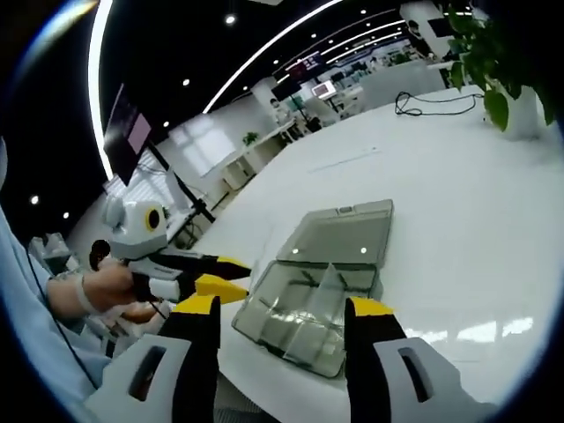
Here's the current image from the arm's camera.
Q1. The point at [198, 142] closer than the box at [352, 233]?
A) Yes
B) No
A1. B

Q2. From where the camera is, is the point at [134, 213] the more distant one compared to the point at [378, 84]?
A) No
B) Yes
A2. A

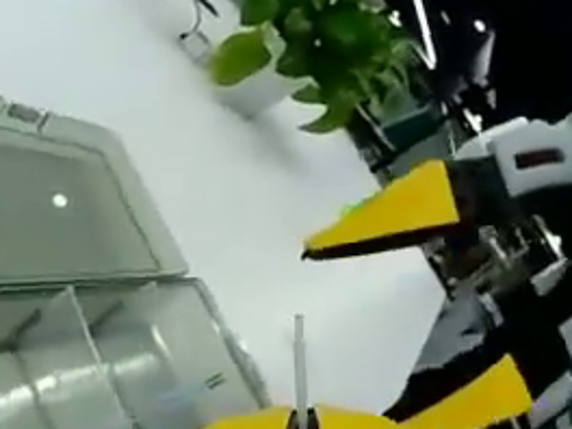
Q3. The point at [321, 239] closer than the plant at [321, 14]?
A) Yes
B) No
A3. A

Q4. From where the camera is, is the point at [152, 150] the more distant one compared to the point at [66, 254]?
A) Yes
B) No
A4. A

